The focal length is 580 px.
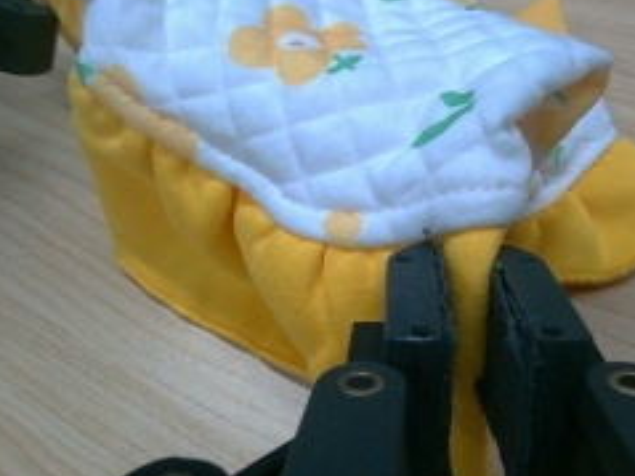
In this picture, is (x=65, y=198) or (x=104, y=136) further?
(x=65, y=198)

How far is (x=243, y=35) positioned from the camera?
132mm

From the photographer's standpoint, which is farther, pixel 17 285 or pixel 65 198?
pixel 65 198

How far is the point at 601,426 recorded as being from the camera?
6.0cm

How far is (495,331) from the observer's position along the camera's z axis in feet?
0.281

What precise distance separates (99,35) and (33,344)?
97 mm

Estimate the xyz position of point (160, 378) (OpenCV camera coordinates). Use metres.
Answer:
(-0.042, 0.039, 0.167)

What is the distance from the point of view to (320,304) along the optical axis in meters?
0.110

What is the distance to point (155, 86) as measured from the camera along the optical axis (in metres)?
0.130

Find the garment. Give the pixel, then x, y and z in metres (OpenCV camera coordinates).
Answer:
(338, 83), at (0.005, -0.031, 0.116)

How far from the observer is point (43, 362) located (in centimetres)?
18.1

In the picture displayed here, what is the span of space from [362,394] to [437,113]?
0.058 meters

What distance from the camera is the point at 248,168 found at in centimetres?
12.0

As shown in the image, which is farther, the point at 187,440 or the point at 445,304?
the point at 187,440

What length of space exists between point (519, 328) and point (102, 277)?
15.2 cm

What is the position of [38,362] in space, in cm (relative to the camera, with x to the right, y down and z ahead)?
(-7.9, 3.6, 18.1)

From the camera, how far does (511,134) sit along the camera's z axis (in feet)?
0.319

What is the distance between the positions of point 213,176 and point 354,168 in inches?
1.34
